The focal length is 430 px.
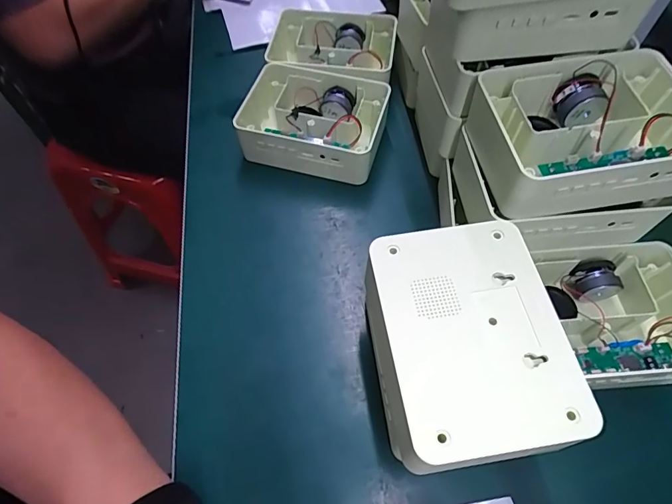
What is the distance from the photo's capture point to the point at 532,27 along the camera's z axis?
0.307 meters

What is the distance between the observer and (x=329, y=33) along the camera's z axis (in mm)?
528

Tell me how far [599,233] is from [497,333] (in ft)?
0.492

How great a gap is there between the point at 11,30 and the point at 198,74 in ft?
0.685

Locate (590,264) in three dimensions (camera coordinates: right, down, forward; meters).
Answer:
(0.213, 0.010, 0.361)

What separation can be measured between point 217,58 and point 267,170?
206 mm

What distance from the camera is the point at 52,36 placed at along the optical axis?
1.651 ft

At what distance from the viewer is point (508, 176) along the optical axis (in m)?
0.290

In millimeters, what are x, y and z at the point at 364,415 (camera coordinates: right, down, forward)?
(22, 127, 336)

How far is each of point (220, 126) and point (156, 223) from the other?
53.1 cm

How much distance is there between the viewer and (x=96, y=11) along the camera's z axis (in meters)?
0.722

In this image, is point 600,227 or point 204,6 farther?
point 204,6

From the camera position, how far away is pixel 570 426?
0.228m

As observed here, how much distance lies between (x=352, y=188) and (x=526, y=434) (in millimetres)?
289

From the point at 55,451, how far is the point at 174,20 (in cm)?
66.4

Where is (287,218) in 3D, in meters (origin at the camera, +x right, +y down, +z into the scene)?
(-0.050, -0.034, 0.445)

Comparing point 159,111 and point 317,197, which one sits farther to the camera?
point 159,111

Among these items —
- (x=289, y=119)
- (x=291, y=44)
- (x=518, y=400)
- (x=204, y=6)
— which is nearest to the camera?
(x=518, y=400)

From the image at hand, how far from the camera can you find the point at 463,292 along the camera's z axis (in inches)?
10.54

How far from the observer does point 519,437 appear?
226 millimetres

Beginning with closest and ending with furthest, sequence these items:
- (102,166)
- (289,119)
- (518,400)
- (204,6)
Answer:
(518,400) → (289,119) → (204,6) → (102,166)

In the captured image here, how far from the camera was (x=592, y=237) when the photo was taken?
0.340m

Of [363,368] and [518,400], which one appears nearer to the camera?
[518,400]
